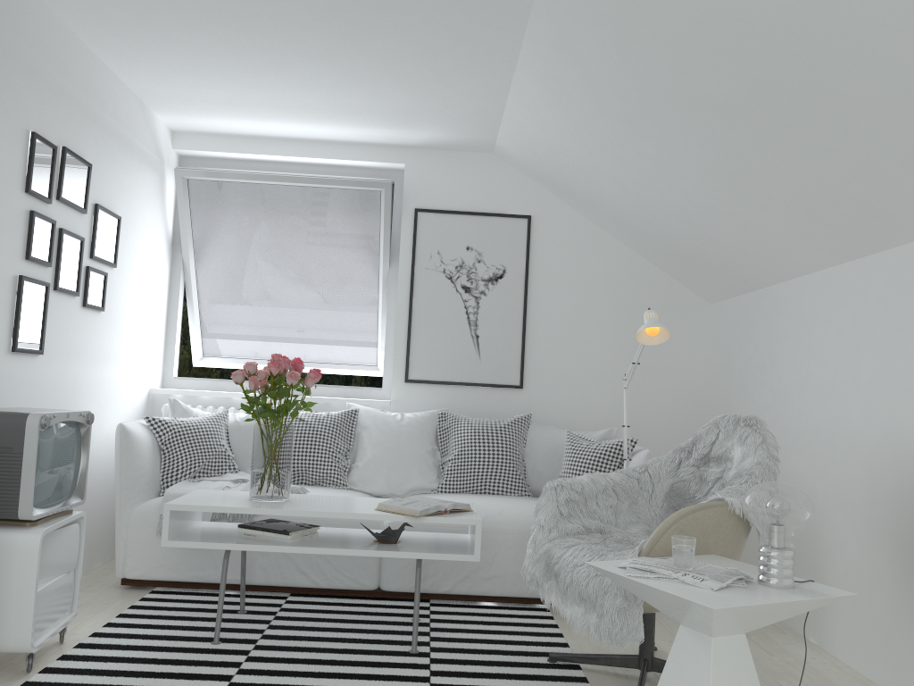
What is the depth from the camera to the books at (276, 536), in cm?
320.6
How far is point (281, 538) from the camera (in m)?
3.195
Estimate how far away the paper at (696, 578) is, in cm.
221.7
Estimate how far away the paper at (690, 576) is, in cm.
221.8
